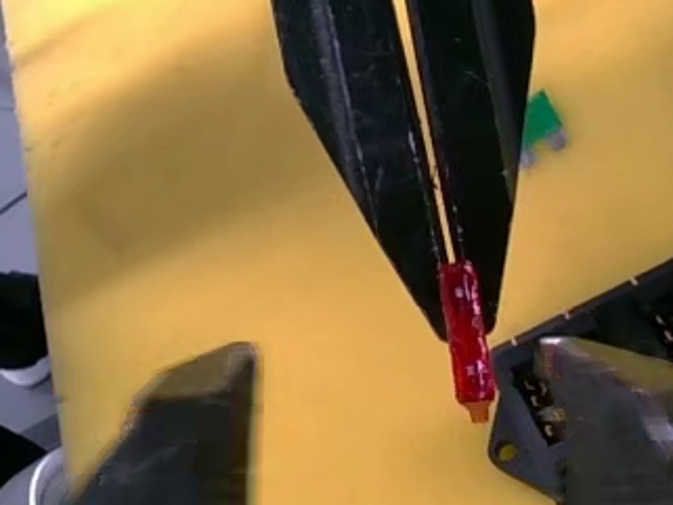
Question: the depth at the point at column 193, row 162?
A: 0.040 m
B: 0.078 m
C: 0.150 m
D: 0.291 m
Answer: D

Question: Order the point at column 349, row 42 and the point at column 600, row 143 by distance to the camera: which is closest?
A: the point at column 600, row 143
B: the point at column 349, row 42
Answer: B

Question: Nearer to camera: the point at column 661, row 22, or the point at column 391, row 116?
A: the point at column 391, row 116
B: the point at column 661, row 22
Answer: A

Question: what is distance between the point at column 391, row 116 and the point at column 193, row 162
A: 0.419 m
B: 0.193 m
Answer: B

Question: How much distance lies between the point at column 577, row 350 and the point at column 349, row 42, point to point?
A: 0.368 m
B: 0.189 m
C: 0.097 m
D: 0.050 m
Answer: D

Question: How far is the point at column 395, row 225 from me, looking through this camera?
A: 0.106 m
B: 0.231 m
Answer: A

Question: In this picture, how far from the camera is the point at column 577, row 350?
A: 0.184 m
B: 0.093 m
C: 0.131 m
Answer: B

